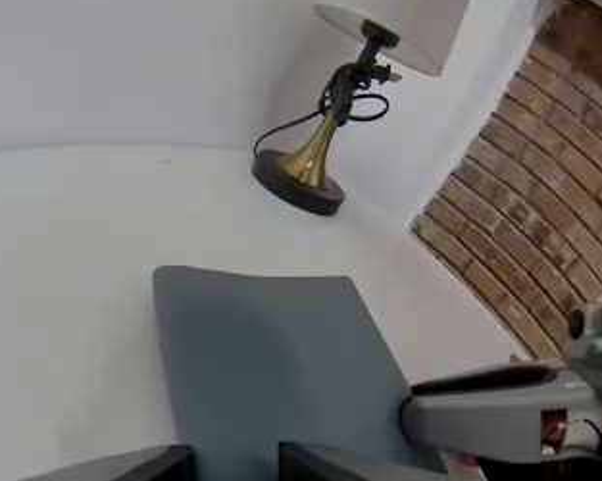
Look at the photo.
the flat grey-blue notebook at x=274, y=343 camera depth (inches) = 6.0
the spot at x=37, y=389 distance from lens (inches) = 3.1
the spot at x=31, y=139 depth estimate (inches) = 8.1
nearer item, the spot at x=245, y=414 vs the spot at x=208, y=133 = spot at x=245, y=414
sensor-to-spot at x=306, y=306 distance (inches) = 7.5
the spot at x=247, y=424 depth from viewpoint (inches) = 4.6
